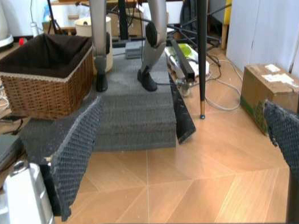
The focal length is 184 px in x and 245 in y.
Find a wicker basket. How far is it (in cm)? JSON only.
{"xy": [45, 80], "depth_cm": 85.9}
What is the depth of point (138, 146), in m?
0.967
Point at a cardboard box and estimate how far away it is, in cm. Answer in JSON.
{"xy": [270, 94], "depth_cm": 95.5}
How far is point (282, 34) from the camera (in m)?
1.132
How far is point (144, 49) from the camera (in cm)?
107.2
